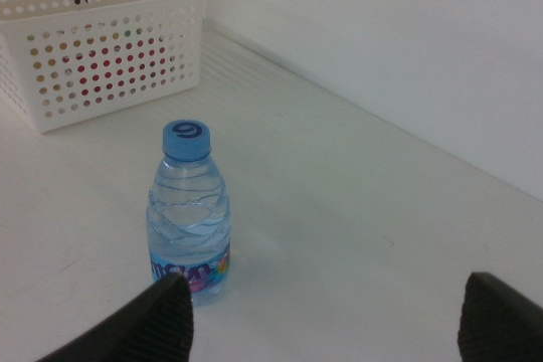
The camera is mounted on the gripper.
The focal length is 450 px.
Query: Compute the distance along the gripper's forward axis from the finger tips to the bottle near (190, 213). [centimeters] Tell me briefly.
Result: Measured along the approach axis, the fingertips are short of the bottle near (190, 213) by 19.1cm.
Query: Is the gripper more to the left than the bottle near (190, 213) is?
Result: No
